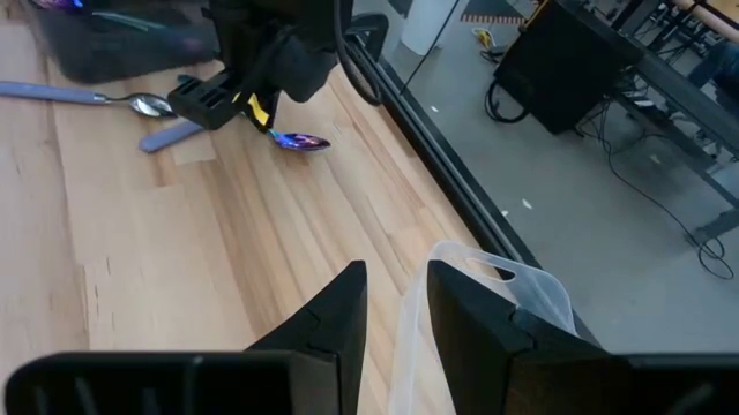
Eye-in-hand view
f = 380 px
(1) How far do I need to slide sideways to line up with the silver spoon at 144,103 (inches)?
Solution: 10.1 inches to the left.
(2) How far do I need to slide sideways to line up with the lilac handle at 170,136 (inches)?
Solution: 8.8 inches to the left.
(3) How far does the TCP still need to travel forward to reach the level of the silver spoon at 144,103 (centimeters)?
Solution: About 32.9 centimeters.
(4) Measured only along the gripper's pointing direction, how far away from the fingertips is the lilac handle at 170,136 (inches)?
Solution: About 12.0 inches.
